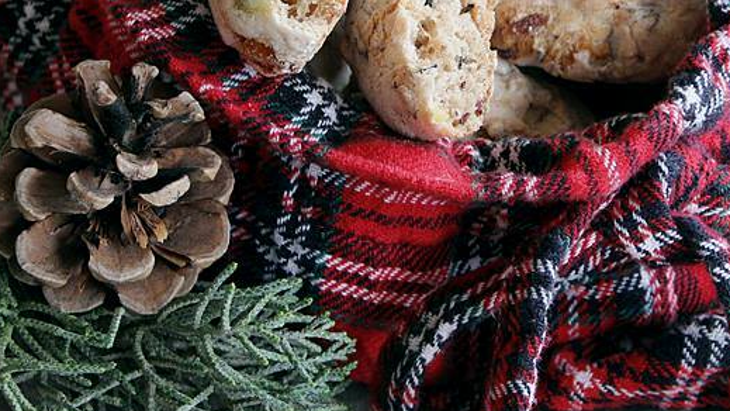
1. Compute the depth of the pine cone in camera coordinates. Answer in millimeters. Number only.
454
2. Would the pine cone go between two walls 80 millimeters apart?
Yes.
